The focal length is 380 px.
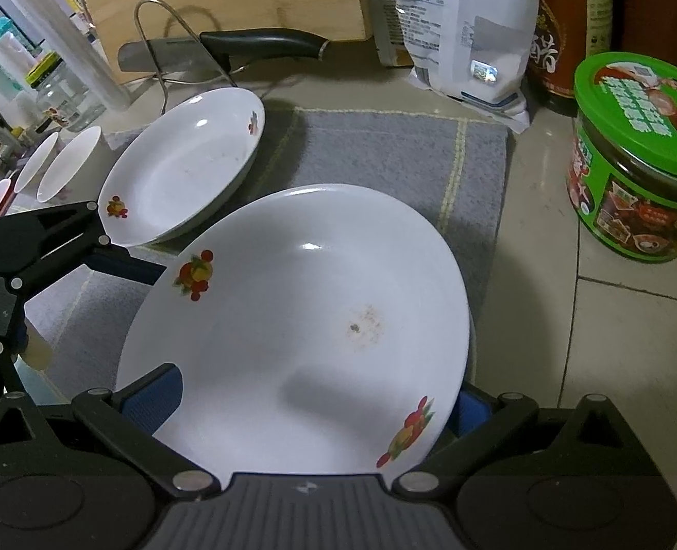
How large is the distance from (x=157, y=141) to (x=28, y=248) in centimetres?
21.6

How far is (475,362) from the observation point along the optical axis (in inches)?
6.92

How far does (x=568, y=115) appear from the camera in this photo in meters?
0.229

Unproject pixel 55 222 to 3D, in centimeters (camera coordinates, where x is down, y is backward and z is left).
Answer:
(-3.3, -18.6, 17.2)

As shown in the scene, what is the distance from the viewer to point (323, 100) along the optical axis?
12.43 inches

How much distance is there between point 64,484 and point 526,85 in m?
0.324

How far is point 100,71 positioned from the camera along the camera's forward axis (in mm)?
422

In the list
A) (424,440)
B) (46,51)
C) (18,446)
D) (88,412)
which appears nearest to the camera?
(18,446)

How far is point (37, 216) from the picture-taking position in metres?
0.175

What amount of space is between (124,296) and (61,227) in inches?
4.19

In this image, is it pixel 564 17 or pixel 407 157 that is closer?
pixel 564 17

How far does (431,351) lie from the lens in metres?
0.135

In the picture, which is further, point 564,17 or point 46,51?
point 46,51

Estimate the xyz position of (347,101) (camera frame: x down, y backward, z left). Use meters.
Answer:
(-0.149, -0.306, -0.009)

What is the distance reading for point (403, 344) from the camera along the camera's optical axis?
15.2 cm

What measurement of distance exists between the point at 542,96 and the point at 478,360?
0.659 ft

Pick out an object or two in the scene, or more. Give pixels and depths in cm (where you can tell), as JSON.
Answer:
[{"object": "large white plate", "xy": [300, 319], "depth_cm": 18.3}, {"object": "wire rack", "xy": [153, 49]}, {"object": "grey mat", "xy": [382, 149], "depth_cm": 26.3}, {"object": "knife", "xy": [264, 38], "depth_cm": 26.8}, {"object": "green-lidded jar", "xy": [650, 160]}]

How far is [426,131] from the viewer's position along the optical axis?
0.258 m
